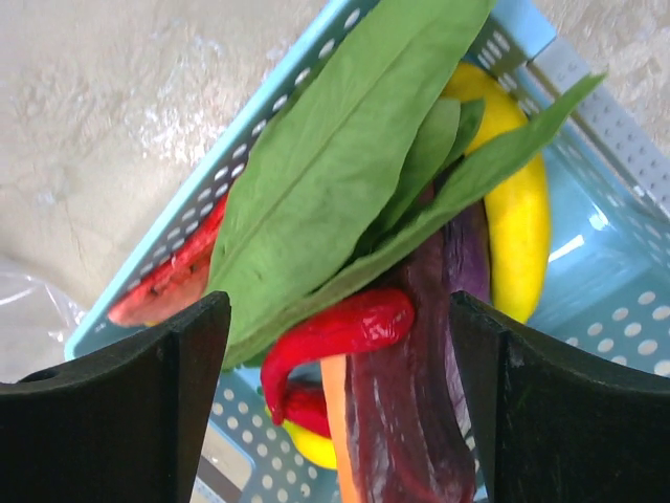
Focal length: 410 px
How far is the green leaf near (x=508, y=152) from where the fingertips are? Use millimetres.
Approximately 77mm.

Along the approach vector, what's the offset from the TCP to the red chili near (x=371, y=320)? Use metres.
0.008m.

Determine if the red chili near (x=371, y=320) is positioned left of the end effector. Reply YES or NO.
NO

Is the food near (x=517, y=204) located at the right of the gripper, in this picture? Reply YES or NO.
YES

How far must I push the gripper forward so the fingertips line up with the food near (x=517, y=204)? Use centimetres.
Looks like 6.2cm.

